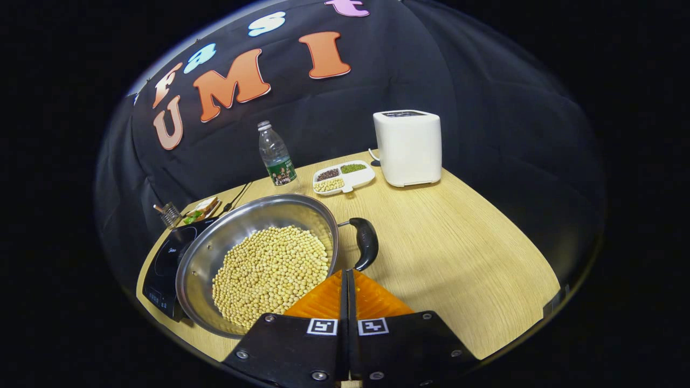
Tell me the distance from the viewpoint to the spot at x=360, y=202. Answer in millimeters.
Its depth is about 329 millimeters.
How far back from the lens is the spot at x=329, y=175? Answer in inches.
I'd say 17.9 inches.
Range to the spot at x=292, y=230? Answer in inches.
10.7 inches.
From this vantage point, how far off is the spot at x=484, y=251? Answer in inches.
The depth is 6.3 inches.
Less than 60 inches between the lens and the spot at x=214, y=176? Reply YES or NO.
YES
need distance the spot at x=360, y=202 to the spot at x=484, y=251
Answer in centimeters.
That's roughly 23.8 centimeters.
